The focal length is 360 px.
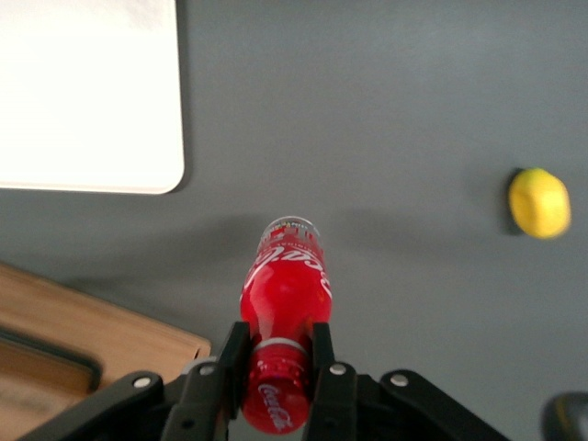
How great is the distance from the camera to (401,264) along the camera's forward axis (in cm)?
46.1

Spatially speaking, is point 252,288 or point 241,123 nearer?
point 252,288

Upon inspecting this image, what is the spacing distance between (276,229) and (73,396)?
0.863ft

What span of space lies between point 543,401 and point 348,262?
41.0 centimetres

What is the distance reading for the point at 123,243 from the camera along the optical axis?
0.434m

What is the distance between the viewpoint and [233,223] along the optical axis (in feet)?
1.417

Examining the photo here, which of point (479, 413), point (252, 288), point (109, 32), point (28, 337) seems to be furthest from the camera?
point (479, 413)

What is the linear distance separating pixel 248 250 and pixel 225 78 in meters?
0.201

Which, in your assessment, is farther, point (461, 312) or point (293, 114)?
point (461, 312)

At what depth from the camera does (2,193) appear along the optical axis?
407 mm

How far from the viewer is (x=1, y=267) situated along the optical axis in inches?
16.91

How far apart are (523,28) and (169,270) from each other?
1.613 ft

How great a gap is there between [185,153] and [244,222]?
106mm

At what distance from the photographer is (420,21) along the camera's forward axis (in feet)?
1.211

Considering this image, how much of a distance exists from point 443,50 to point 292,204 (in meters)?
0.236

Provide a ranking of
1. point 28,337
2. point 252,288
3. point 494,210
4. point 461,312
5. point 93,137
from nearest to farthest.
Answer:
point 252,288
point 28,337
point 93,137
point 494,210
point 461,312

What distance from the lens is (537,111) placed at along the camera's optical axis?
1.330 ft

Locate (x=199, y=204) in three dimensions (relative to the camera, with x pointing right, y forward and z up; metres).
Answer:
(-0.117, 0.422, 0.020)

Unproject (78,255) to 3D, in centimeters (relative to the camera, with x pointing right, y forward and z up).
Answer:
(-27.3, 43.6, -4.4)

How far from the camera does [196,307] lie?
0.468 metres

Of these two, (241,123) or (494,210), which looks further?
(494,210)

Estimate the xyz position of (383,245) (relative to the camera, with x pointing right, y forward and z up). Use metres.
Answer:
(0.109, 0.451, -0.032)

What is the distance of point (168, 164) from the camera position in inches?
15.87
